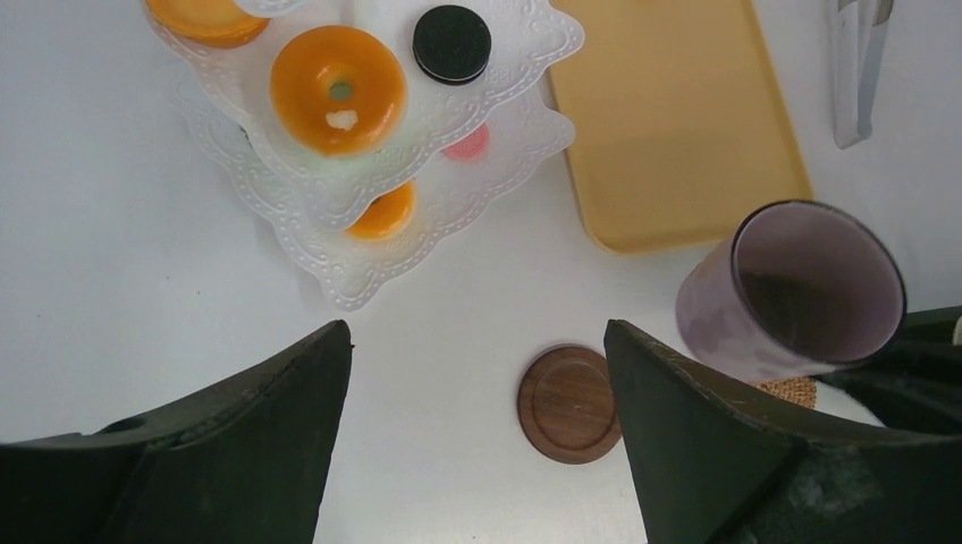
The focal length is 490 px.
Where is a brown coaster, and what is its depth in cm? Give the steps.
Location: (566, 397)
Edges: (554, 350), (578, 464)
Span in the image = sqrt((578 - 554)**2 + (464 - 350)**2) = 116 px
Real span ~ 8.9 cm
Distance = focal length * real span / span in the image = 490 * 8.9 / 116 = 37.6 cm
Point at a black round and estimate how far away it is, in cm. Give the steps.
Location: (452, 34)
Edges: (413, 45), (490, 45)
Span in the image = 490 - 413 = 77 px
Real span ~ 4.5 cm
Distance = focal length * real span / span in the image = 490 * 4.5 / 77 = 28.6 cm
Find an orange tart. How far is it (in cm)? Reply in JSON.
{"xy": [209, 22], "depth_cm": 24.3}
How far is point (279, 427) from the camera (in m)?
0.097
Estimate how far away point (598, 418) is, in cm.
38.5
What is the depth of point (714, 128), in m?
0.453
